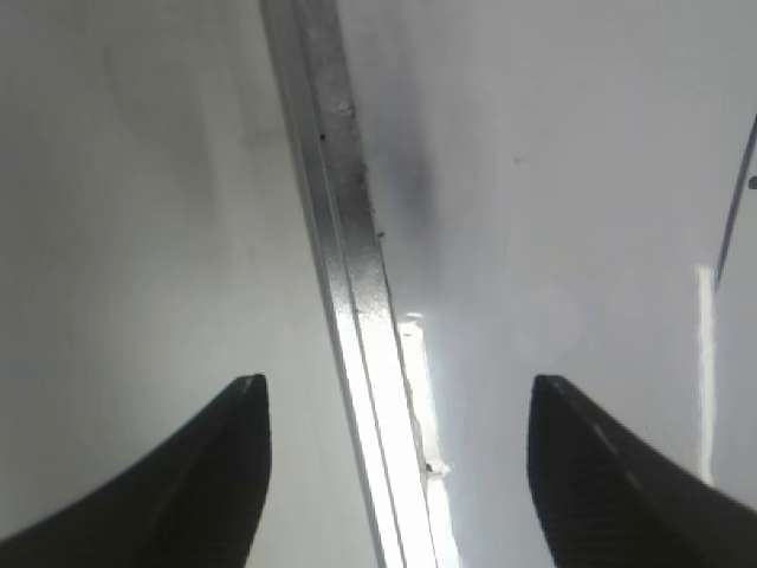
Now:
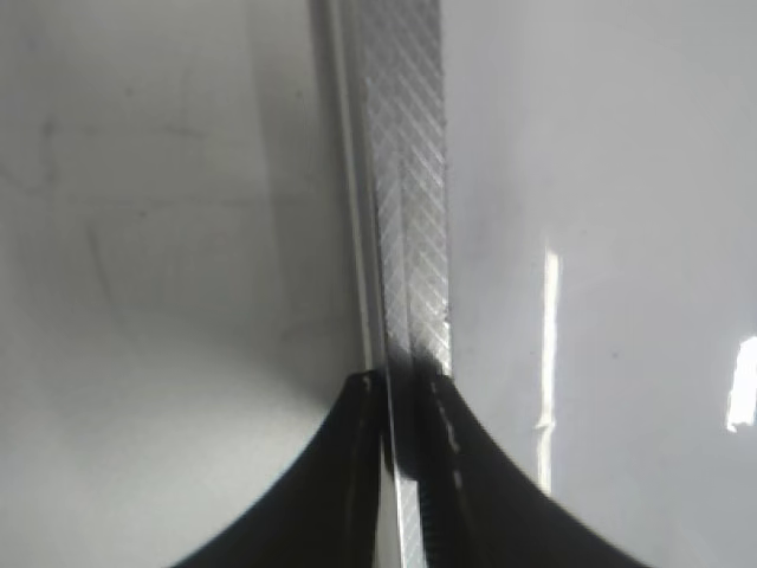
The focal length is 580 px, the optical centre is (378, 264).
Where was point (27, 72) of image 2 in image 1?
out of view
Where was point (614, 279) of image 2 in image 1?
[516, 102]
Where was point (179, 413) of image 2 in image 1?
[179, 194]
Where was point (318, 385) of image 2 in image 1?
[276, 182]
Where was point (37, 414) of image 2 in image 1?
[89, 186]
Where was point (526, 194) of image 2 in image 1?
[423, 28]
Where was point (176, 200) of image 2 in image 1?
[165, 35]
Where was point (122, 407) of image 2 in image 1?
[141, 186]
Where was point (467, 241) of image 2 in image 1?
[378, 67]
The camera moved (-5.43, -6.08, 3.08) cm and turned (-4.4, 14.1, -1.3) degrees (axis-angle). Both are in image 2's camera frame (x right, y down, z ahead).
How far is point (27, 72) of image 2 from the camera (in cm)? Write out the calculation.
Same point in image 1: out of view, so can't triangulate
Estimated depth ~ 8.5 cm
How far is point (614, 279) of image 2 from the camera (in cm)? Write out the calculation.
Same point in image 1: (516, 102)
Lens distortion: small
With the camera's turn undone = (516, 102) rotated by (4.4, -14.1, 1.3) degrees = (376, 60)
Shift in x = 376 - 614 = -238 px
Pixels from centre = 376 - 378 = -2 px
Depth = (focal length * move right - pixels from centre * move ahead) / shift = (580 * (-5.43) - (-2) * 3.08) / (-238) = (-3149.4 - (-6.16)) / (-238) = -3143.24 / (-238) = 13.2 cm
